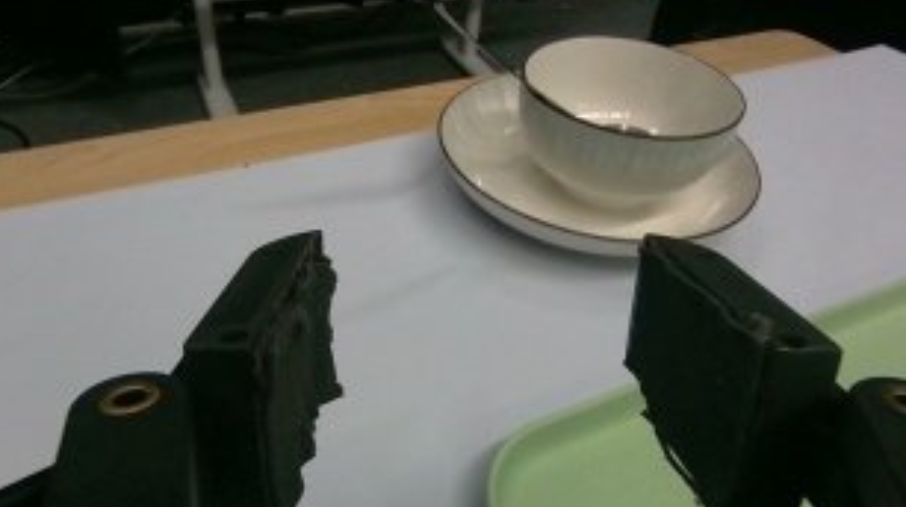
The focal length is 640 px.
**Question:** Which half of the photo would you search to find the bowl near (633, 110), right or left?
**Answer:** right

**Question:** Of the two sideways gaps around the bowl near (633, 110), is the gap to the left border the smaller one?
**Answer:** no

